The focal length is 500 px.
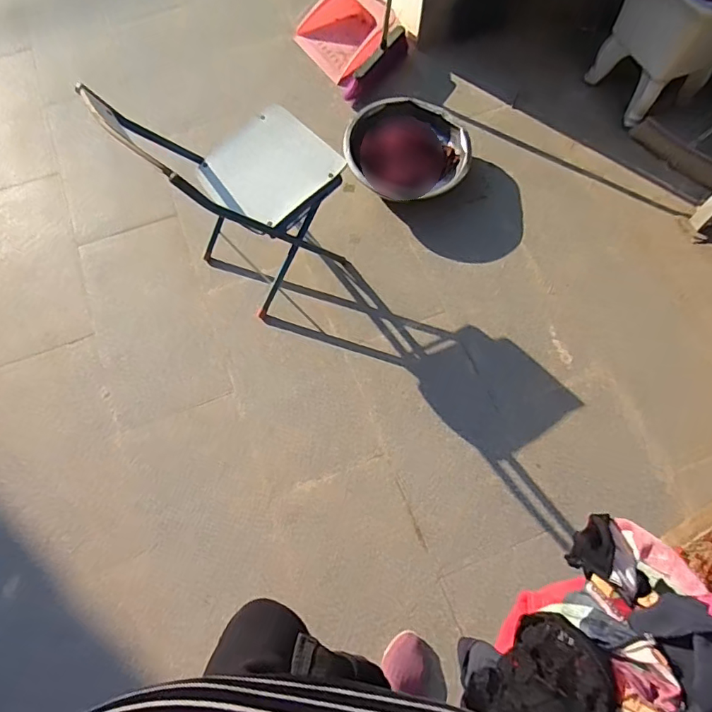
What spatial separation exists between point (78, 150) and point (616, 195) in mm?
1687

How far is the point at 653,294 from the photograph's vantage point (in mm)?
1430

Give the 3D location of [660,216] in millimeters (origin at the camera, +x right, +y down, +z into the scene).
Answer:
(924, -424, 1534)

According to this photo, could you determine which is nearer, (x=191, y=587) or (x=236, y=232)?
(x=191, y=587)

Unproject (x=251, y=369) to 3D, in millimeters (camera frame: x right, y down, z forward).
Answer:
(-276, 35, 1336)

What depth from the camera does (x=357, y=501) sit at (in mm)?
1211

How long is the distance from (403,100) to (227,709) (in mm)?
1614

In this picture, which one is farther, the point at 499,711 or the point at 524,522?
the point at 524,522

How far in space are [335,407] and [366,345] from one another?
0.186 meters

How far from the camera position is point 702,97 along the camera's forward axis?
64.06 inches

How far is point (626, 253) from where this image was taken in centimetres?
148.2

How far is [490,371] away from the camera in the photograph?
1.325 metres

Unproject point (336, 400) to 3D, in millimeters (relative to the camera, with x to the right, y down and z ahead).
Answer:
(-50, 116, 1306)

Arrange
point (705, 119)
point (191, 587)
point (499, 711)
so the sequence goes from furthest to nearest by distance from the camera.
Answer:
point (705, 119)
point (191, 587)
point (499, 711)

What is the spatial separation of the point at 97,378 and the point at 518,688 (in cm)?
125.3

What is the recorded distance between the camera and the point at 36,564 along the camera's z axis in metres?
1.201

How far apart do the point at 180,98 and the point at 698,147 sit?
168.0 centimetres

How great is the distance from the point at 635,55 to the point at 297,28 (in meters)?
1.117

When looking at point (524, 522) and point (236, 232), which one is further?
point (236, 232)

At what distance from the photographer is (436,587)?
1132mm

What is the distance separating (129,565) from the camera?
118.2 centimetres

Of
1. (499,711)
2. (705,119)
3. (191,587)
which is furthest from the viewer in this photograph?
(705,119)

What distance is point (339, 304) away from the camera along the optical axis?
4.592 ft
